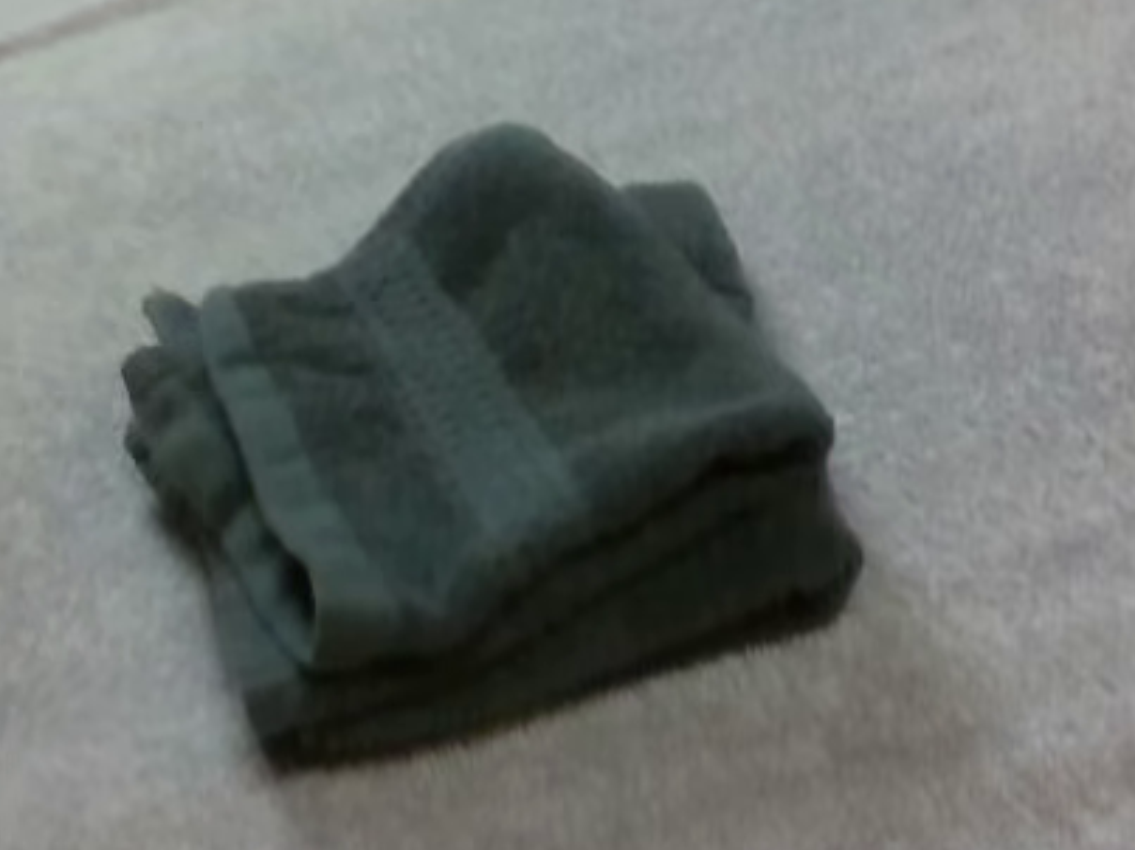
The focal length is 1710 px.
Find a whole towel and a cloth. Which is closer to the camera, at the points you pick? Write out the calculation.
Whole towel: pixel (491, 465), depth ≈ 38.7 cm
Cloth: pixel (1054, 71), depth ≈ 44.6 cm
Comparison: 38.7 < 44.6
Closer: whole towel
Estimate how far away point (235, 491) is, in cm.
40.2
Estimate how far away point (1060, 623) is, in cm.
36.3
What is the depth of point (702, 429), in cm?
37.9
